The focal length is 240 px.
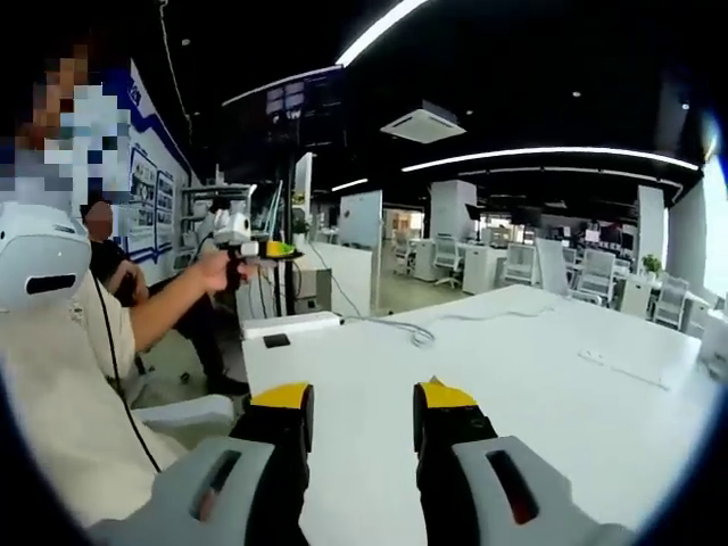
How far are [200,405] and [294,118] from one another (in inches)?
36.51

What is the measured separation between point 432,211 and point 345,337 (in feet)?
17.690

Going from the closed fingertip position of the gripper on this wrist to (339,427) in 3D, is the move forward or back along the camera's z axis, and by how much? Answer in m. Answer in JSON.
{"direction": "forward", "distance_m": 0.113}

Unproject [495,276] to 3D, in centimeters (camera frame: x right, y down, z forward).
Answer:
(212.9, 1.0, 345.3)

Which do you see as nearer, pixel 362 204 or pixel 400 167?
pixel 362 204

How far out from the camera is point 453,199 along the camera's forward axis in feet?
16.216

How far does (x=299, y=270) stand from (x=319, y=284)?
0.409 meters

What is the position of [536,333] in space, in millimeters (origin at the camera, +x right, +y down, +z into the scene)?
(436, 145, 477)

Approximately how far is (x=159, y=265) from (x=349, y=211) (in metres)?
2.762

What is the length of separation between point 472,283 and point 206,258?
369.0 centimetres

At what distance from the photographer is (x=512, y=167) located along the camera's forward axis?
4.126 m

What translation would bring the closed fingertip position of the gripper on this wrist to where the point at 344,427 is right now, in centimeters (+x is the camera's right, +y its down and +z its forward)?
(-3.4, 12.2, 11.4)

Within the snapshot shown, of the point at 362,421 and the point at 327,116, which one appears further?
the point at 327,116

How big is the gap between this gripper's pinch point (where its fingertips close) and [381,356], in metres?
0.300

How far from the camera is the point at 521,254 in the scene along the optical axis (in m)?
3.065

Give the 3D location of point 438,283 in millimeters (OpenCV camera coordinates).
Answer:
(1349, 133, 4157)

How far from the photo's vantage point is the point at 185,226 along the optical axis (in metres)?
3.880

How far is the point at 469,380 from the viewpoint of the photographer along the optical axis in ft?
1.080

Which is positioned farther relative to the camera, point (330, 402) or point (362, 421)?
point (330, 402)

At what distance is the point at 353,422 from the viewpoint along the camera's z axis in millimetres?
249

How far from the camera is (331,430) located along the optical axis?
23.4 centimetres

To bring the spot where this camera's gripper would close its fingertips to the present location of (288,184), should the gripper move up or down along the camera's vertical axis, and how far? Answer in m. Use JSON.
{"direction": "up", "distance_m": 0.439}

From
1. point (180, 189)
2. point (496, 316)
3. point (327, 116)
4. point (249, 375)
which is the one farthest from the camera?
point (180, 189)

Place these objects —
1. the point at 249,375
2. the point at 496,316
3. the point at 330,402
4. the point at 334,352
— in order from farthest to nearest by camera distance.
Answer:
the point at 496,316
the point at 334,352
the point at 249,375
the point at 330,402

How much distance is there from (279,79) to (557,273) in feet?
5.946

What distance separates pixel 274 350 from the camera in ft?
1.343

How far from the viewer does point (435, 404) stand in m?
0.085
